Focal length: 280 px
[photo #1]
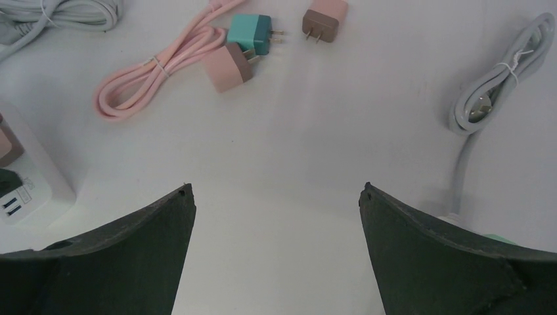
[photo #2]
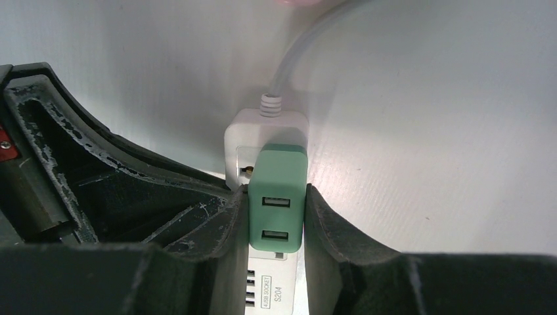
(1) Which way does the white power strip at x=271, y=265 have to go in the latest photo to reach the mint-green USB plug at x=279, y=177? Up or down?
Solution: up
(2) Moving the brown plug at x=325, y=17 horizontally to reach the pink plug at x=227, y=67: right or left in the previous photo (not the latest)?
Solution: left
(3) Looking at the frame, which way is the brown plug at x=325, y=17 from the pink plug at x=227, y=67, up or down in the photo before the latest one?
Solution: up
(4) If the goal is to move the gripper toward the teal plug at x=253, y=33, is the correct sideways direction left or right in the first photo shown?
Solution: left
